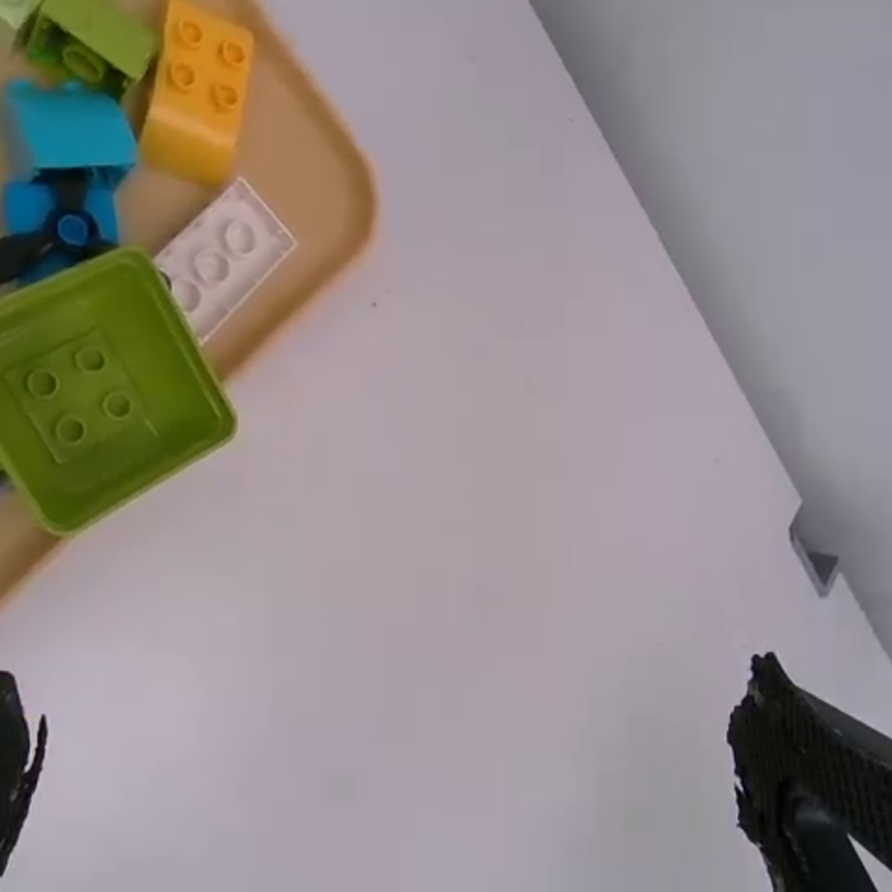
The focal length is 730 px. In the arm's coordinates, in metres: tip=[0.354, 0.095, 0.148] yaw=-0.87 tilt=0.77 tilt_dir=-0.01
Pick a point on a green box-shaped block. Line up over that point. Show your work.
Green box-shaped block: pixel (88, 389)
Going straight down, the gripper lands at: (90, 599)
Gap right in the picture ≈ -0.009 m
Gap up in the picture ≈ 0.067 m
Picture right, in the arm's axes = (cos(yaw), sin(yaw)) = (cos(-0.87), sin(-0.87)) = (0.645, -0.764)
Picture up, in the arm's axes = (-sin(yaw), cos(yaw)) = (0.764, 0.645)
Move = gap right × picture right + gap up × picture up = -0.009 × (0.645, -0.764) + 0.067 × (0.764, 0.645) = (0.045, 0.050) m
New position = tip + move = (0.354, 0.095) + (0.045, 0.050) = (0.399, 0.145) m
Length of the move = √(0.045² + 0.050²) = 0.067 m
Lined up before the move (within 0.02 m)? 0.067 ≥ 0.02, so no
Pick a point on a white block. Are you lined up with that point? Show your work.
White block: pixel (227, 259)
Going straight down, the gripper lands at: (90, 599)
Gap right in the picture ≈ 0.040 m
Gap up in the picture ≈ 0.122 m
Picture right, in the arm's axes = (cos(yaw), sin(yaw)) = (cos(-0.87), sin(-0.87)) = (0.645, -0.764)
Picture up, in the arm's axes = (-sin(yaw), cos(yaw)) = (0.764, 0.645)
Move = gap right × picture right + gap up × picture up = 0.040 × (0.645, -0.764) + 0.122 × (0.764, 0.645) = (0.119, 0.048) m
New position = tip + move = (0.354, 0.095) + (0.119, 0.048) = (0.473, 0.143) m
Length of the move = √(0.119² + 0.048²) = 0.128 m
Lined up (within 0.02 m)? 0.128 ≥ 0.02, so no
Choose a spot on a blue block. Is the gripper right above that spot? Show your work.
Blue block: pixel (65, 132)
Going straight down, the gripper lands at: (90, 599)
Gap right in the picture ≈ -0.019 m
Gap up in the picture ≈ 0.145 m
Picture right, in the arm's axes = (cos(yaw), sin(yaw)) = (cos(-0.87), sin(-0.87)) = (0.645, -0.764)
Picture up, in the arm's axes = (-sin(yaw), cos(yaw)) = (0.764, 0.645)
Move = gap right × picture right + gap up × picture up = -0.019 × (0.645, -0.764) + 0.145 × (0.764, 0.645) = (0.099, 0.108) m
New position = tip + move = (0.354, 0.095) + (0.099, 0.108) = (0.453, 0.203) m
Length of the move = √(0.099² + 0.108²) = 0.147 m
Lined up (within 0.02 m)? 0.147 ≥ 0.02, so no
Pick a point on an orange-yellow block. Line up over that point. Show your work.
Orange-yellow block: pixel (199, 90)
Going straight down, the gripper lands at: (90, 599)
Gap right in the picture ≈ 0.024 m
Gap up in the picture ≈ 0.176 m
Picture right, in the arm's axes = (cos(yaw), sin(yaw)) = (cos(-0.87), sin(-0.87)) = (0.645, -0.764)
Picture up, in the arm's axes = (-sin(yaw), cos(yaw)) = (0.764, 0.645)
Move = gap right × picture right + gap up × picture up = 0.024 × (0.645, -0.764) + 0.176 × (0.764, 0.645) = (0.150, 0.095) m
New position = tip + move = (0.354, 0.095) + (0.150, 0.095) = (0.504, 0.190) m
Length of the move = √(0.150² + 0.095²) = 0.178 m
Lined up before the move (within 0.02 m)? 0.178 ≥ 0.02, so no
